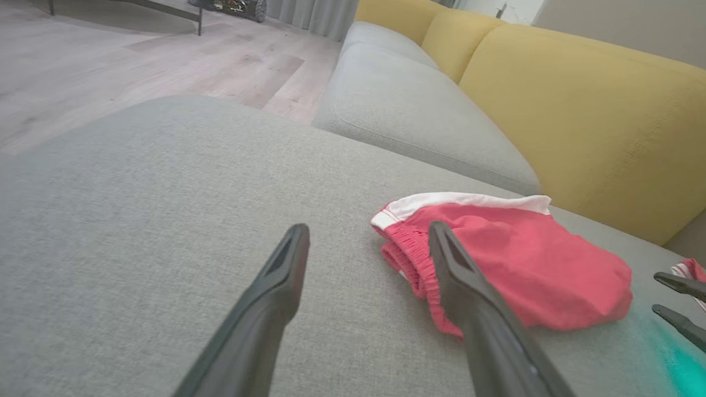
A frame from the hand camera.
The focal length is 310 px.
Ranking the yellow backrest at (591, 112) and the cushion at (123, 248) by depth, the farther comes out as the yellow backrest.
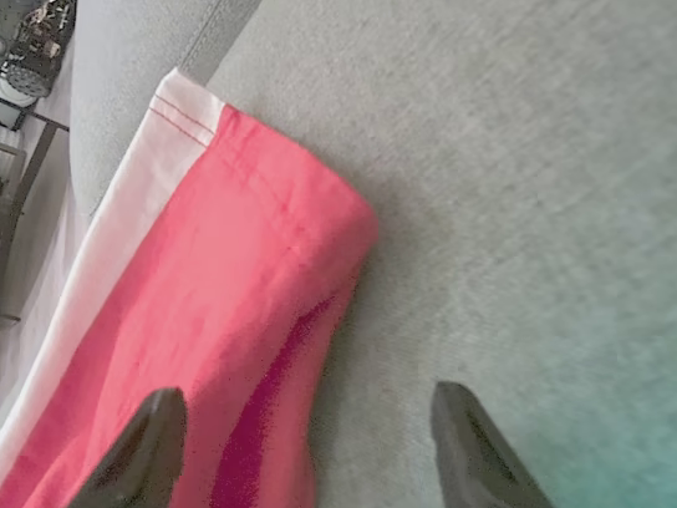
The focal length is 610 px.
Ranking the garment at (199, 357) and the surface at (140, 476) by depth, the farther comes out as the garment at (199, 357).
